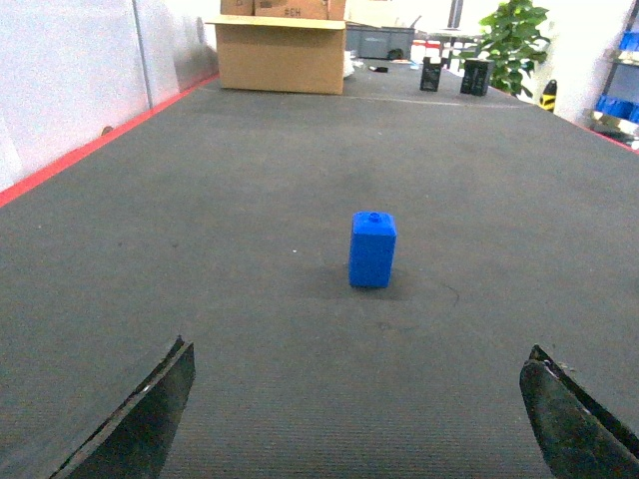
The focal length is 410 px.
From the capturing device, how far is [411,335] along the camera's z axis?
38.8 centimetres

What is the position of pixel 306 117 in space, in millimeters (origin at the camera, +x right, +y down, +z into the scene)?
(-62, -384, 1161)

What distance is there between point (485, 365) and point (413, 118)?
998 millimetres

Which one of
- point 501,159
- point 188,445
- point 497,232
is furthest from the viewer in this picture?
point 501,159

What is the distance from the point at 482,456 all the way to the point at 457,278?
0.719 ft

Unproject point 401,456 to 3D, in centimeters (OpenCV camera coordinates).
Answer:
(5.4, 15.0, 29.1)

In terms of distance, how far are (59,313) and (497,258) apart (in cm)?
50.2

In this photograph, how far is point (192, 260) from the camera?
0.48 metres

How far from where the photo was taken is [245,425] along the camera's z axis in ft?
1.00

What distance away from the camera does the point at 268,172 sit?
0.76 metres

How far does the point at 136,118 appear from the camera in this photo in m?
1.06

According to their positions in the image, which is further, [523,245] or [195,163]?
[195,163]

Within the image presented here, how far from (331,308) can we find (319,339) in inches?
1.81

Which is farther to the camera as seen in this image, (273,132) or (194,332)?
(273,132)

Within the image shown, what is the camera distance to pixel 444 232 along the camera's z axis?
57.8 centimetres

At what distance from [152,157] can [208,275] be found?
1.512ft

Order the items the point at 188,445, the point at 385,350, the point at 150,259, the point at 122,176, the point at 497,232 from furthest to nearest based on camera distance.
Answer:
1. the point at 122,176
2. the point at 497,232
3. the point at 150,259
4. the point at 385,350
5. the point at 188,445

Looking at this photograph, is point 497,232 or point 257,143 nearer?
point 497,232

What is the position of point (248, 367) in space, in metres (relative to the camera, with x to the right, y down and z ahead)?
(-0.069, 0.102, 0.349)

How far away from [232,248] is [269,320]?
0.15 metres

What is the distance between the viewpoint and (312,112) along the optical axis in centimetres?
121.8

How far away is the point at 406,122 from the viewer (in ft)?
3.83

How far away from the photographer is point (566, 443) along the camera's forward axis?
85 mm
